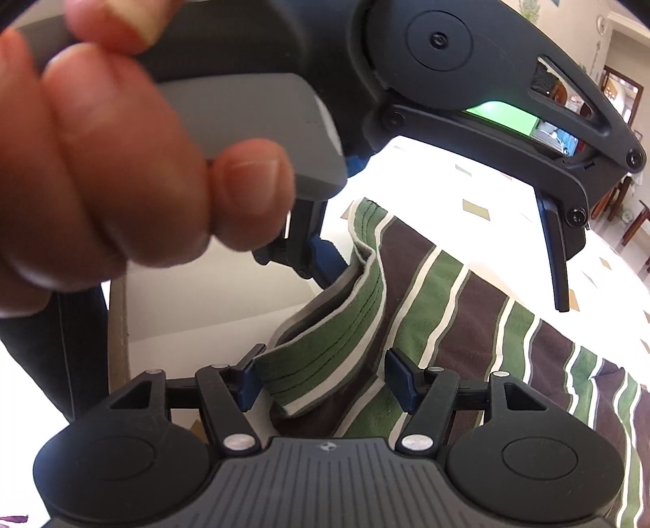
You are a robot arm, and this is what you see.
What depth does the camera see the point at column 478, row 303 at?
19.9 cm
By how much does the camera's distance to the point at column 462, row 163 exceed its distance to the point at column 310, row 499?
55.1 cm
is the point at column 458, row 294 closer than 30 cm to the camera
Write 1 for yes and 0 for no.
1
